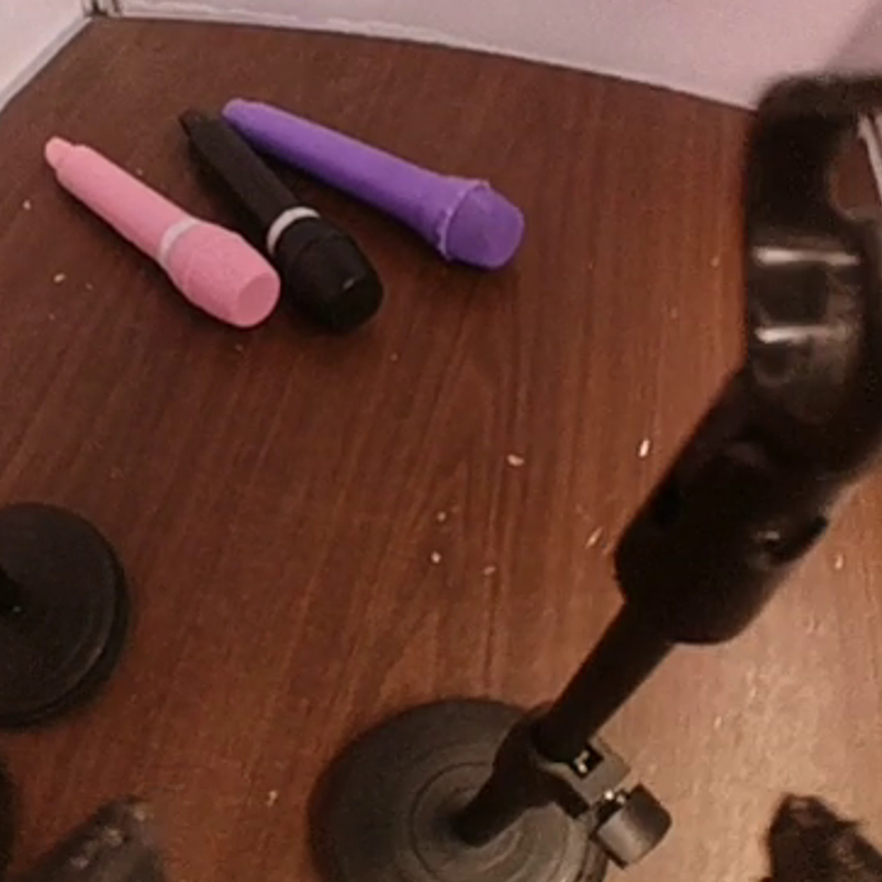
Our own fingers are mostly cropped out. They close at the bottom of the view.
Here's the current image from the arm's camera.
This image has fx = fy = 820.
- How far would my fingertips travel in a straight line to get to the black stand at (23,598)? (in cm) Reply in plain English.
- The separation between the fingertips and the black stand at (23,598) measures 30.5cm.
- How far the fingers are from the pink microphone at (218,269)? (in cm) Reply in plain English.
- From the end effector fingertips to the pink microphone it is 37.5cm.
